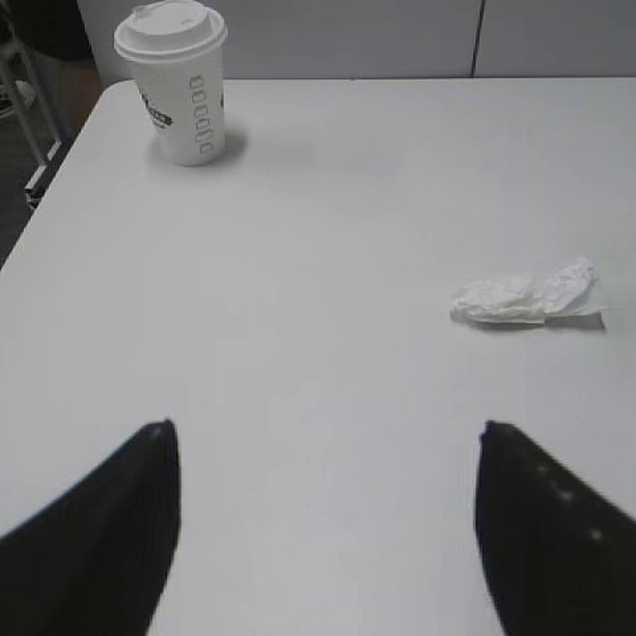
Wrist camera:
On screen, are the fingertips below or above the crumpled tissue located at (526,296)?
In the image, the fingertips are below the crumpled tissue located at (526,296).
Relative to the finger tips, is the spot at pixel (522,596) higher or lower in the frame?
The spot at pixel (522,596) is lower in the frame.
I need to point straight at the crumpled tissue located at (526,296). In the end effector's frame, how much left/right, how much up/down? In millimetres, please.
You'd move 146 millimetres right and 87 millimetres down.
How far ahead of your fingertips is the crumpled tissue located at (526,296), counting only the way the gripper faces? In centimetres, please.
Estimated 33.4 centimetres.
